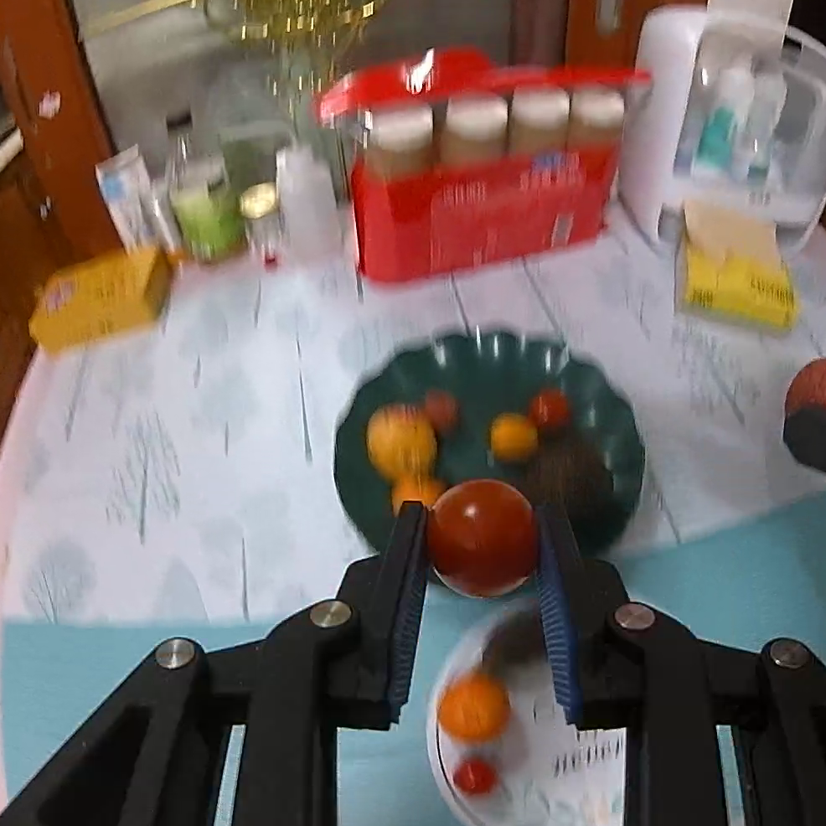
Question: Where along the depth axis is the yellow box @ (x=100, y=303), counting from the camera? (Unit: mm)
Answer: Approximately 470 millimeters.

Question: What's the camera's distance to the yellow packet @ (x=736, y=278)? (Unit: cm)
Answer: Approximately 47.5 centimeters.

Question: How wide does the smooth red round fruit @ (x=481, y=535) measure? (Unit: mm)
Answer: The smooth red round fruit @ (x=481, y=535): about 25 millimeters.

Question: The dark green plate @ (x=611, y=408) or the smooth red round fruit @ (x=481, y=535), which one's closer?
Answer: That's the smooth red round fruit.

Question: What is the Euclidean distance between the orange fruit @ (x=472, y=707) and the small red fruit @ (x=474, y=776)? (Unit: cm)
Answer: ~5.0 centimeters

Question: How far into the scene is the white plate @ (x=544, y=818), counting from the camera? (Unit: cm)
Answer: That's 24.8 centimeters.

